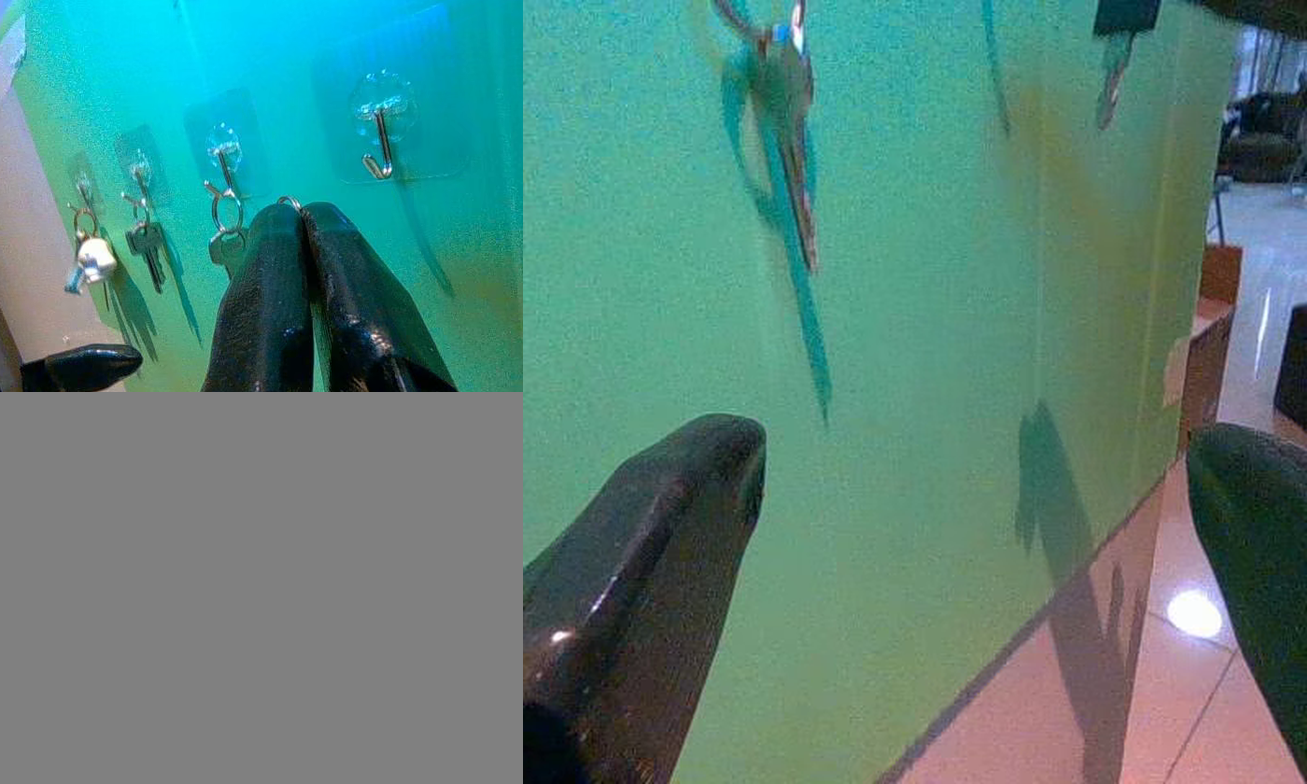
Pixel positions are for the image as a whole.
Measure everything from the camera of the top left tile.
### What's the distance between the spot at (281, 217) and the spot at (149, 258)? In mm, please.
180 mm

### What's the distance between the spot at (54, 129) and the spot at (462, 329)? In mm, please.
337 mm

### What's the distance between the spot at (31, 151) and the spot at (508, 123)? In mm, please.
427 mm

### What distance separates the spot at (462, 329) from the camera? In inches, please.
5.3 in

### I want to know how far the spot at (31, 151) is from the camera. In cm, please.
39.8 cm

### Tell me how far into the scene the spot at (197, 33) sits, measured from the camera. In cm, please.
17.4 cm

